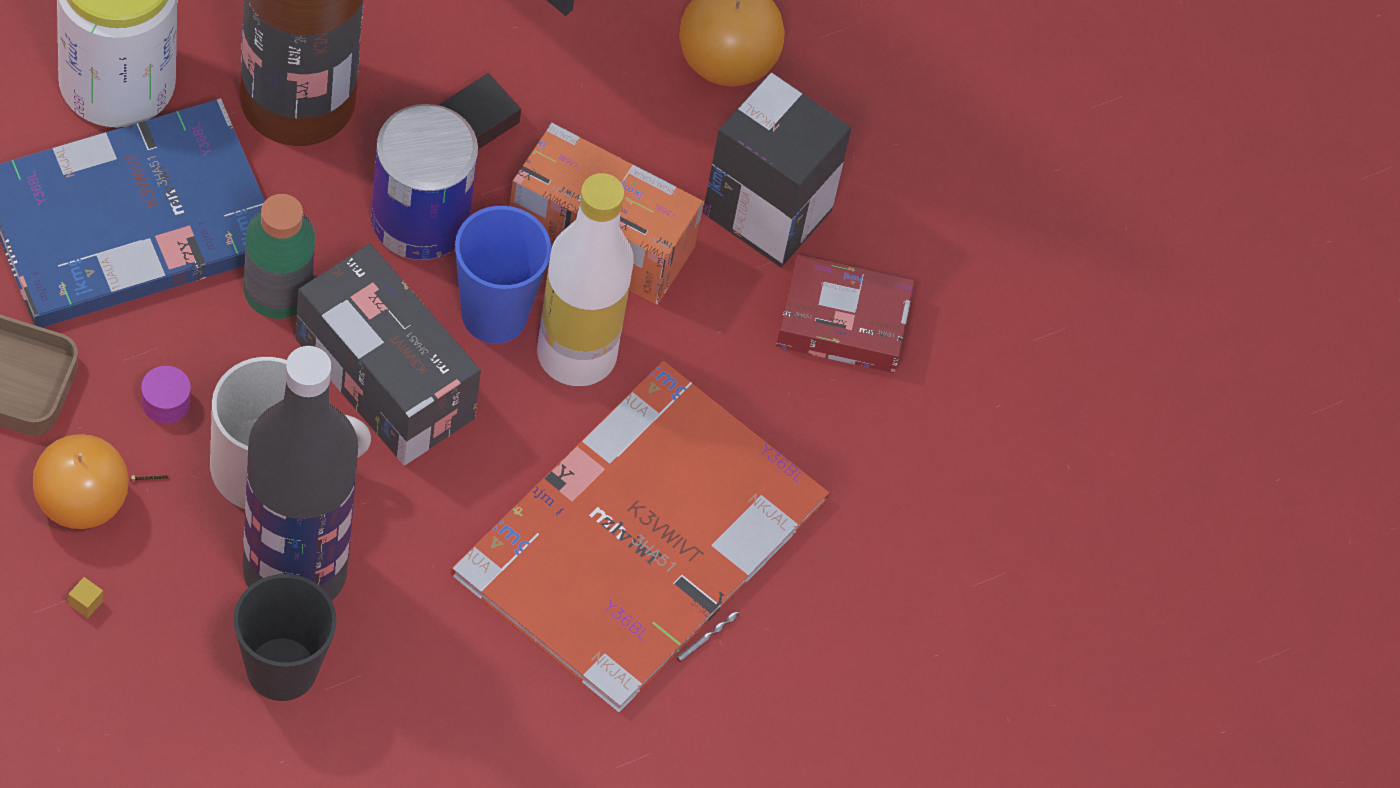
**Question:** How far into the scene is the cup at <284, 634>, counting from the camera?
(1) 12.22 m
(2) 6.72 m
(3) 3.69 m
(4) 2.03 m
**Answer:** (3) 3.69 m

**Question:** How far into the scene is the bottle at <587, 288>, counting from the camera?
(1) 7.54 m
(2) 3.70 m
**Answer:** (2) 3.70 m

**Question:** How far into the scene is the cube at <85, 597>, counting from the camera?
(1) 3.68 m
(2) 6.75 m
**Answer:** (1) 3.68 m

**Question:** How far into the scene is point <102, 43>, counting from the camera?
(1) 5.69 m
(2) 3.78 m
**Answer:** (2) 3.78 m

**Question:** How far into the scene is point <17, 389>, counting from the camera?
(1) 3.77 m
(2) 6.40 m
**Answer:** (1) 3.77 m

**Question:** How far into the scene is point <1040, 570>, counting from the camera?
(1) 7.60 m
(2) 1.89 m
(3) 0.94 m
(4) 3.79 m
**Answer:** (4) 3.79 m

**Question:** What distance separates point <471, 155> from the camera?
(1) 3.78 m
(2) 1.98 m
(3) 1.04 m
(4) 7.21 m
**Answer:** (1) 3.78 m

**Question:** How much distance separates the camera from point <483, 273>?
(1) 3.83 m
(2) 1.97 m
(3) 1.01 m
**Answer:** (1) 3.83 m

